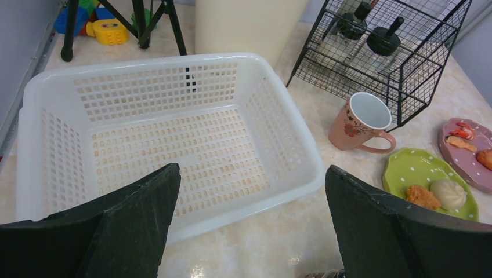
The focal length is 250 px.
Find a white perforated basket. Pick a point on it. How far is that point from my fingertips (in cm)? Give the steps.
Where the fingertips would meet: pixel (250, 171), depth ≈ 14.9 cm
White perforated basket: pixel (162, 133), depth ≈ 43.2 cm
Ahead = object depth − fingertip depth = 43.2 − 14.9 = 28.3 cm
Right of the fingertips ≈ -15.1 cm
Down from the fingertips ≈ -2.9 cm
Total distance = √(ahead² + right² + down²) = √(28.3² + (-15.1)² + (-2.9)²) = 32.2 cm
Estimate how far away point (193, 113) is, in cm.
46.6
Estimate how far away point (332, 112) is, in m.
0.559
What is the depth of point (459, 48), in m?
0.859
